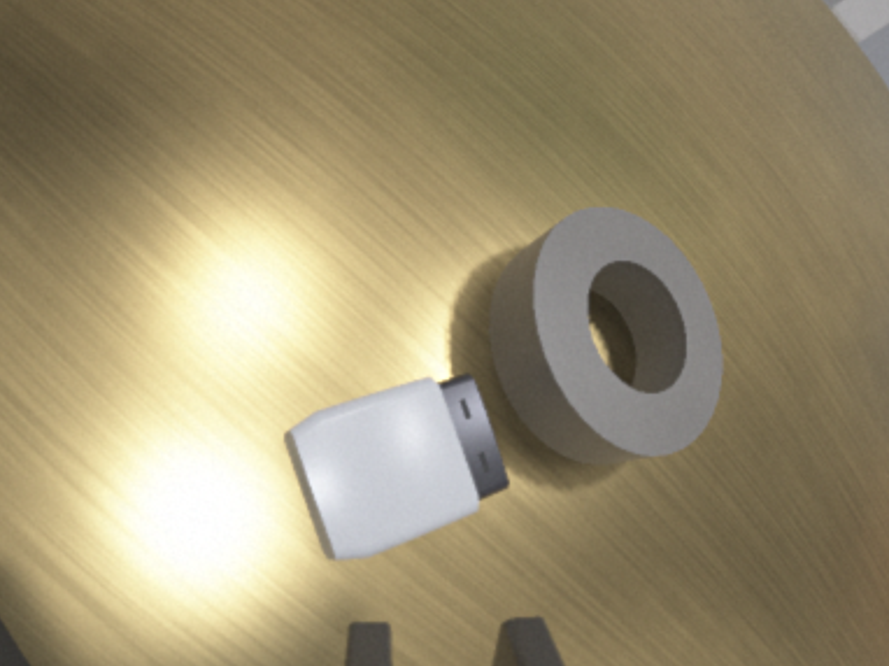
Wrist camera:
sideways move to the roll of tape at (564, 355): right 2.9 centimeters
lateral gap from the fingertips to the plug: left 0.6 centimeters
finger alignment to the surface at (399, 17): left 0.3 centimeters, up 9.8 centimeters
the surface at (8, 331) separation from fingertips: 9.8 centimeters
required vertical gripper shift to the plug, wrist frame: up 0.8 centimeters
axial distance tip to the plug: 3.8 centimeters
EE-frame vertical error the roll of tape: up 2.3 centimeters
